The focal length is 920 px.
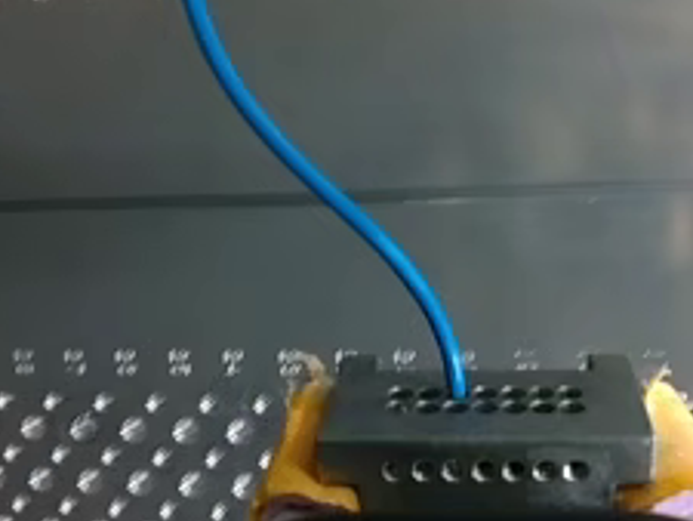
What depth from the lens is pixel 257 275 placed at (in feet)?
1.020

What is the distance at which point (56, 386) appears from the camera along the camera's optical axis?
1.130 ft

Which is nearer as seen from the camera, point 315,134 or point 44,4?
point 315,134

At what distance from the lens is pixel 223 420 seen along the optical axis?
12.80 inches

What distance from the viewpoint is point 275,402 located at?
12.49 inches

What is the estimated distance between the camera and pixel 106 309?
0.332 metres

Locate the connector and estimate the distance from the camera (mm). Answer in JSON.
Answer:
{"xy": [488, 433], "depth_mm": 108}

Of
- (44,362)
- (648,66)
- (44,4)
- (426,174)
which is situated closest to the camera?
(648,66)

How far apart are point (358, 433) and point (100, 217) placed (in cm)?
23.3

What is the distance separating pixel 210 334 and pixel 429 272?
8.0cm

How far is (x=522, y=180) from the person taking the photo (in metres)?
0.276

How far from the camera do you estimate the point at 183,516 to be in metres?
0.338

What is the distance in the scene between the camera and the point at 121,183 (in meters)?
0.321

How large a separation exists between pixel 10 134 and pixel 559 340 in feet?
0.641

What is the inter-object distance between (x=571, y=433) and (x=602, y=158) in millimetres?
175

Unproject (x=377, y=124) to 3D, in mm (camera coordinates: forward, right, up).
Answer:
(288, 10, 42)

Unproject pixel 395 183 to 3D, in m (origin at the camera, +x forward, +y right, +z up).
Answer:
(0.289, 0.015, 0.024)

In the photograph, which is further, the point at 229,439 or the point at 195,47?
the point at 229,439
